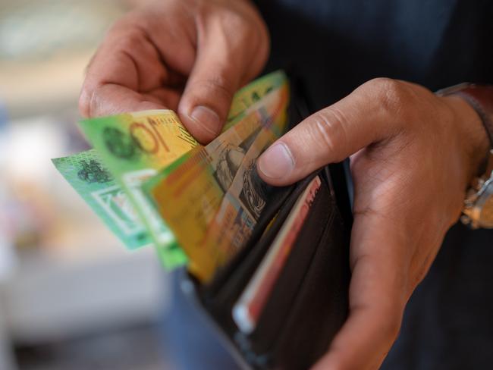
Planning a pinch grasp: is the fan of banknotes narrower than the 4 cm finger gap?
No.

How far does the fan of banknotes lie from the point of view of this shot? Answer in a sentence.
The z-distance from the camera to the fan of banknotes is 30.4 cm.

